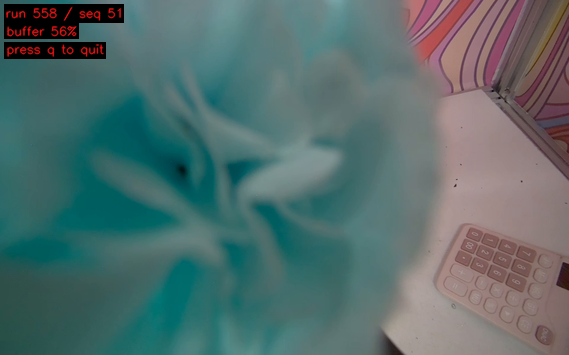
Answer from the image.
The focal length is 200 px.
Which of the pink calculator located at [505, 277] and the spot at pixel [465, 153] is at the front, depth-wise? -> Closer: the pink calculator located at [505, 277]
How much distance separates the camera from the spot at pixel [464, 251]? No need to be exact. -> Estimated at 30 cm.
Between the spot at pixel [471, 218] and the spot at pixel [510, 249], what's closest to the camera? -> I'd say the spot at pixel [510, 249].
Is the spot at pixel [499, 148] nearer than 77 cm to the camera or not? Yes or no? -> yes
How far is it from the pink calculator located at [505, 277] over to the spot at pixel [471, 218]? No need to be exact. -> roughly 9 cm
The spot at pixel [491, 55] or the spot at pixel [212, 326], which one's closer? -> That would be the spot at pixel [212, 326].
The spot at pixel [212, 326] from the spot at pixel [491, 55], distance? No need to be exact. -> Just about 74 cm.
